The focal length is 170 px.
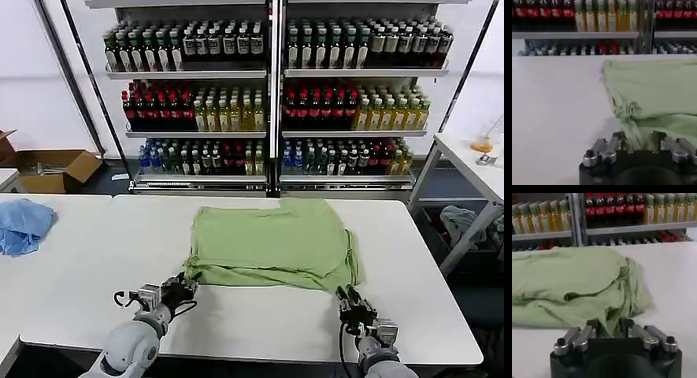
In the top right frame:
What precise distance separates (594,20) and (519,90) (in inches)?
36.69

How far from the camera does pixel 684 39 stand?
141.9 centimetres

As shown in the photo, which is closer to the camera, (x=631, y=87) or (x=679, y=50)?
(x=631, y=87)

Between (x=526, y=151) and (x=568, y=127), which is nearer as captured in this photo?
(x=526, y=151)

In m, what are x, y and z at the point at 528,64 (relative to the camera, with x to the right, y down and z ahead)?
(-0.200, -0.073, 0.478)

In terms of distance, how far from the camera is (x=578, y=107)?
0.299m

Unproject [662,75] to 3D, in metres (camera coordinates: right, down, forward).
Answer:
(0.143, -0.043, 0.397)

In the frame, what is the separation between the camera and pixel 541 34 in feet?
3.806

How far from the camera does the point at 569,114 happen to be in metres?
0.285

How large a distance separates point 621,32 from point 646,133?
1057mm

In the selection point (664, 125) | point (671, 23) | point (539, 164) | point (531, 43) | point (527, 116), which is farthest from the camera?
point (531, 43)

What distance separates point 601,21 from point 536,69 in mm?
832

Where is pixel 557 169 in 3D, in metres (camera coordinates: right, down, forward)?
(-0.053, 0.088, 0.197)

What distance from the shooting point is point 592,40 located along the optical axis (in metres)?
1.386

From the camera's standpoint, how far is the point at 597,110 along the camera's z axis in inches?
11.41

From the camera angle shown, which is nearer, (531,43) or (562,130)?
(562,130)

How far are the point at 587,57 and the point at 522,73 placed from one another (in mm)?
182

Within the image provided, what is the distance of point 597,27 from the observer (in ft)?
3.874

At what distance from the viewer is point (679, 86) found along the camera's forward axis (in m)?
0.345

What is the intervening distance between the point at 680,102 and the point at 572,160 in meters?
0.211

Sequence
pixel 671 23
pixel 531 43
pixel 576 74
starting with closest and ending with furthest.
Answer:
1. pixel 576 74
2. pixel 671 23
3. pixel 531 43

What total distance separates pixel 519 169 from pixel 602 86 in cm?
20.8

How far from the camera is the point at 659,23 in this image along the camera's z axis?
1.181 meters
